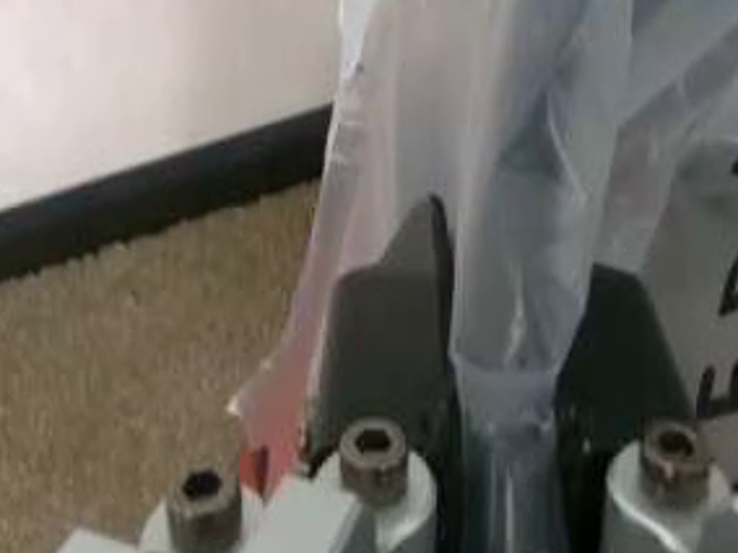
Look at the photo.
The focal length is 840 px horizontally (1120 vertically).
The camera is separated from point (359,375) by 10.4 centimeters.
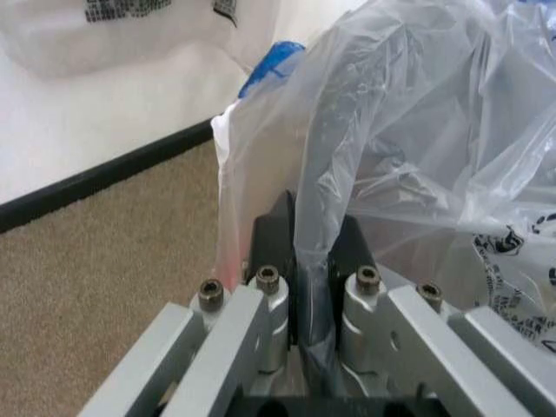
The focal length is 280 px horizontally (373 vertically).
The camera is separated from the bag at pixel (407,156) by 15.0 centimeters.
